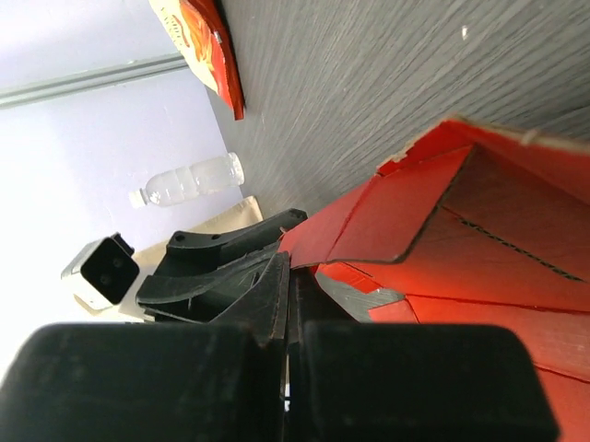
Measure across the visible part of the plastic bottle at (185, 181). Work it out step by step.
Actual span: about 5.8 cm
Edge pixels: (181, 168), (190, 198)
Span in the image = sqrt((190 - 181)^2 + (198 - 168)^2) = 31 px
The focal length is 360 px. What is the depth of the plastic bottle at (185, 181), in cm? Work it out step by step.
Depth = focal length * actual span / span in the image = 360 * 5.8 / 31 = 67.4 cm
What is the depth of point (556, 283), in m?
0.113
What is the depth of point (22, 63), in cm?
71.3
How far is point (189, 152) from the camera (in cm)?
86.6
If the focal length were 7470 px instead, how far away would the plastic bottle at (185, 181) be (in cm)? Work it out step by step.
Depth = focal length * actual span / span in the image = 7470 * 5.8 / 31 = 1397.6 cm
